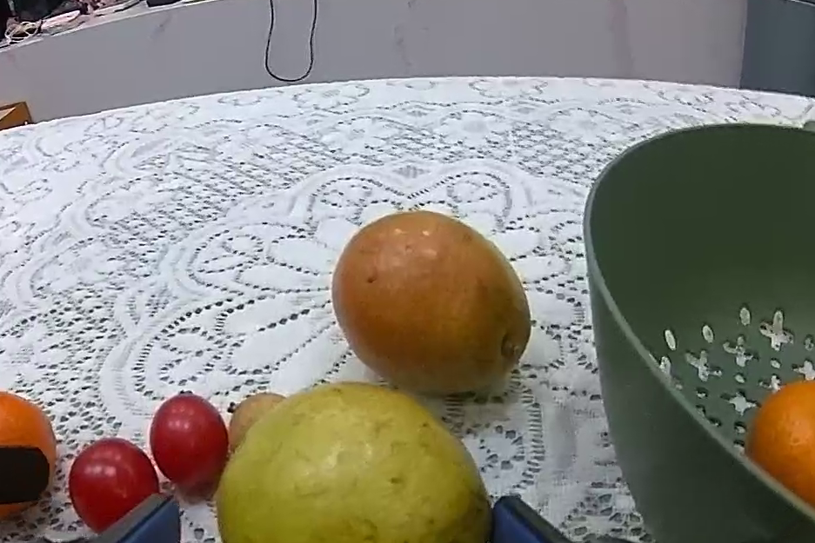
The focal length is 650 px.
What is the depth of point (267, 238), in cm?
33.1
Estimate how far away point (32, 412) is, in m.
0.215
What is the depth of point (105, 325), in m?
0.294
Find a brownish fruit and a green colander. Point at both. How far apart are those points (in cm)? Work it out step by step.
Brownish fruit: at (430, 303), depth ≈ 19.7 cm
Green colander: at (754, 260), depth ≈ 21.5 cm
Offset in the image plane ≈ 13.6 cm
Depth offset = 21.5 − 19.7 = 1.8 cm
Distance = √(offset in the image plane² + depth offset²) = √(13.6² + 1.8²) = 13.7 cm
